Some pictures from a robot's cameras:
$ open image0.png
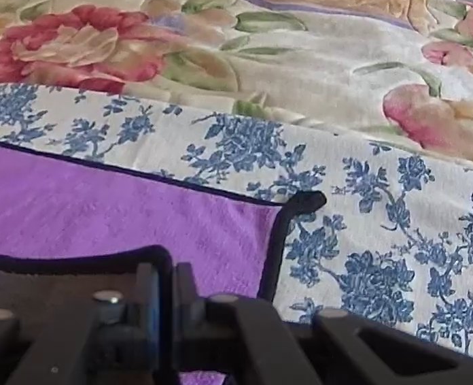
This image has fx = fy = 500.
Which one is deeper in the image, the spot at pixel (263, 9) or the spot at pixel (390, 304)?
the spot at pixel (263, 9)
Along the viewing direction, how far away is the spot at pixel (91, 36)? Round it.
approx. 62 centimeters
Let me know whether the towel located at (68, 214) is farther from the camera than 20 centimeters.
yep
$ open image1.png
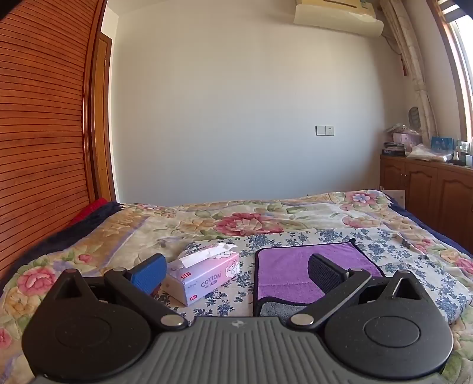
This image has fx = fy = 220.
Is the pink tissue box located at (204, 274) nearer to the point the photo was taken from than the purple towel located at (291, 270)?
yep
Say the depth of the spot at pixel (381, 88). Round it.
approx. 155 centimeters
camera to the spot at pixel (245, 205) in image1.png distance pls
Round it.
approx. 106 centimeters
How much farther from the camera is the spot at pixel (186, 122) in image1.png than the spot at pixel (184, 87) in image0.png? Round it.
119 centimeters
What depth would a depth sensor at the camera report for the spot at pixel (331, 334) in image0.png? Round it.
approx. 8 centimeters
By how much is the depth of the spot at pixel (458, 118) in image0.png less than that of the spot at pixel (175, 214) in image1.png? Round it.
53 centimeters
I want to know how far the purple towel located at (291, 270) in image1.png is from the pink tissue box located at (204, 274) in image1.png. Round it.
approx. 20 centimeters
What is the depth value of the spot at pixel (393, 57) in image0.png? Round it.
approx. 59 centimeters
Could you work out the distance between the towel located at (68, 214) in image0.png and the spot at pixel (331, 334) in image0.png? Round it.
approx. 25 centimeters
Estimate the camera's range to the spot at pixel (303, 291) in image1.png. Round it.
approx. 39 centimeters
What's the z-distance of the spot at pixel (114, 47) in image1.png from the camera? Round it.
approx. 150 centimeters
